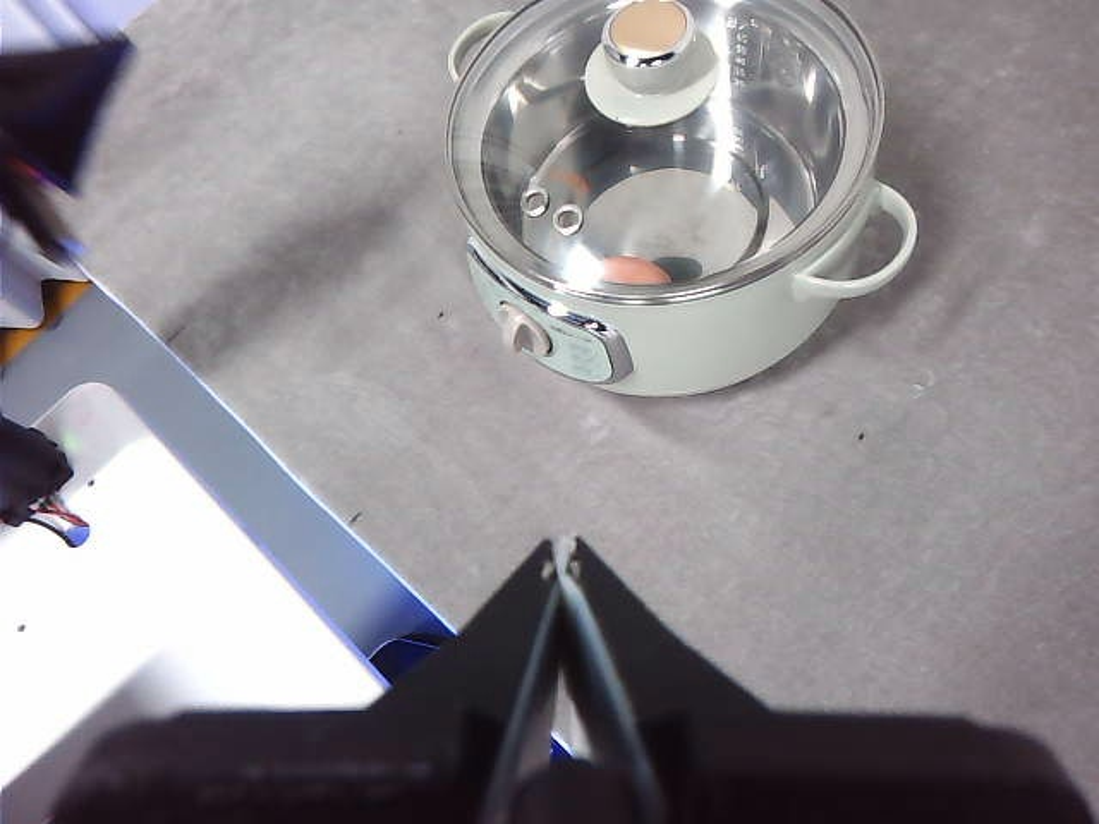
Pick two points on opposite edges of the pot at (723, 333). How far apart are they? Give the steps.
Physical size ≈ 23.9 cm
Opposite edges: (459, 198), (904, 198)
Size in the image = 904 − 459 = 445 px
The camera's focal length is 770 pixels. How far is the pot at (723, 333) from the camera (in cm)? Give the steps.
Distance = focal length × physical size / size in the image = 770 × 23.9 / 445 = 41.4 cm
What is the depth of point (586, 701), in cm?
10.2
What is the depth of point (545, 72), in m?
0.490
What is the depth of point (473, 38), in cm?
51.7
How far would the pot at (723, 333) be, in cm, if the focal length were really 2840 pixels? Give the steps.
Distance = focal length × physical size / size in the image = 2840 × 23.9 / 445 = 152.5 cm
